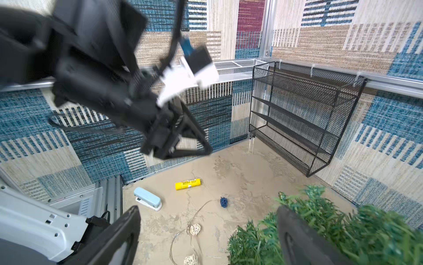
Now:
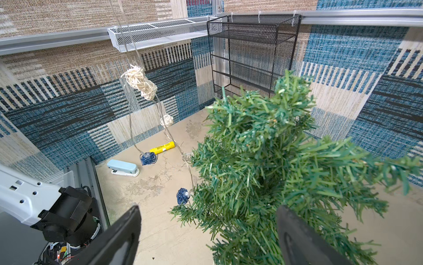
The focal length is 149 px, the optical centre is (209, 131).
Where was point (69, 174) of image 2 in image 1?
[99, 190]
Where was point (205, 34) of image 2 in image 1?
[250, 76]
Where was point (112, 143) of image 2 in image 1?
[142, 166]
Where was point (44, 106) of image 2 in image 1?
[95, 126]
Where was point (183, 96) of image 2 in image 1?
[216, 130]
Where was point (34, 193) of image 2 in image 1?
[66, 225]
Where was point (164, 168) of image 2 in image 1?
[187, 208]
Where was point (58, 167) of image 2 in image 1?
[92, 180]
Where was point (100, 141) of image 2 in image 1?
[132, 162]
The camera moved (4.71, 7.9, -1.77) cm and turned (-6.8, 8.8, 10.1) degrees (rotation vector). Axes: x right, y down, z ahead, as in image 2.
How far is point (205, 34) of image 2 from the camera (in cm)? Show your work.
Match in image 1: (250, 76)
Lens distortion: small, but non-square pixels can throw off triangulation
Depth ≈ 63.8 cm
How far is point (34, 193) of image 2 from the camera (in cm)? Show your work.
Match in image 1: (66, 225)
Lens distortion: small, but non-square pixels can throw off triangulation
Depth ≈ 28.7 cm
